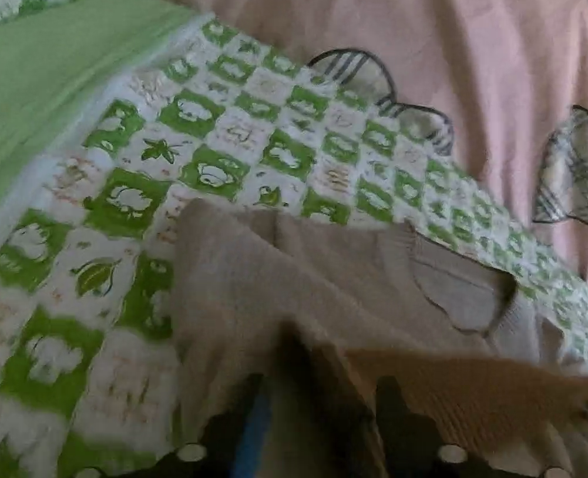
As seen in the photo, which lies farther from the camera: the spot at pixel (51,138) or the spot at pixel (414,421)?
spot at pixel (51,138)
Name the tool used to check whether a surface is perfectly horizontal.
A spirit level
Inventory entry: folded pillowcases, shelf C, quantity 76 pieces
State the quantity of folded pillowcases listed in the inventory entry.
The entry lists 76 pieces.
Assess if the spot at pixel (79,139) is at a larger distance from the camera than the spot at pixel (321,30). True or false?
False.
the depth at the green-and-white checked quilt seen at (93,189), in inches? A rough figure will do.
7
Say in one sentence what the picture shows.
A knitted garment is spread out on a patterned checked cloth, with blurry gripper parts in the foreground.
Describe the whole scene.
A beige knitted garment with a ribbed neckline lies on a green-and-white checked cloth printed with small motifs. Pink fabric with striped, dark-outlined shapes is at the top right, and plain green fabric is at the top left. Dark, blurry gripper parts and a brown area appear along the lower part of the view.
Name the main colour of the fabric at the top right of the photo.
Pink
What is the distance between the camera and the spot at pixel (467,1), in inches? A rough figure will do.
11
